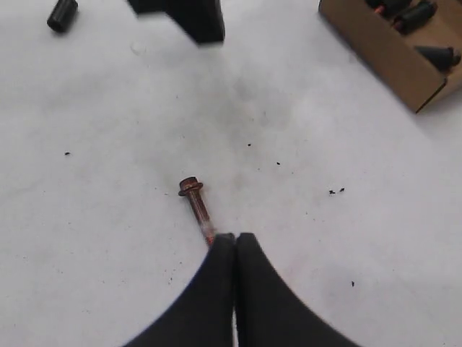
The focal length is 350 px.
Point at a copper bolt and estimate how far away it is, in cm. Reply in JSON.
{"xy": [190, 187], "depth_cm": 26.9}
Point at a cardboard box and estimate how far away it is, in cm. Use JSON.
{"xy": [387, 50], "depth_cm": 31.8}
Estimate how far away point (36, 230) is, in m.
0.265
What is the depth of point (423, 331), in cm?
25.3
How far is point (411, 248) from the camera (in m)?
0.275
